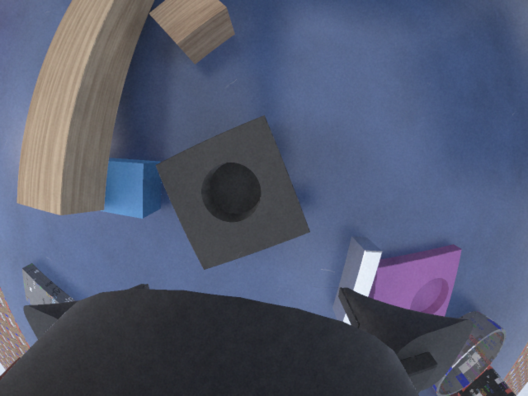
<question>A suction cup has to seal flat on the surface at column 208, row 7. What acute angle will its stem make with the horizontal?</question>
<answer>About 90°</answer>
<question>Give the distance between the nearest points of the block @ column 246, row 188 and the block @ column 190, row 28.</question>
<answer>About 0.066 m</answer>
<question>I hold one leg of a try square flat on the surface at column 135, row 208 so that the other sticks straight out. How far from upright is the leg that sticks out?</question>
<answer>About 0°</answer>
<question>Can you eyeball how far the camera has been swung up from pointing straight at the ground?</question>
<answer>About 11°</answer>
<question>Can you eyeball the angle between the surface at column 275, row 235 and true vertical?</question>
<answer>About 90°</answer>
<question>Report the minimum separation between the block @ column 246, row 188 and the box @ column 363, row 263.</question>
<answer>About 0.044 m</answer>
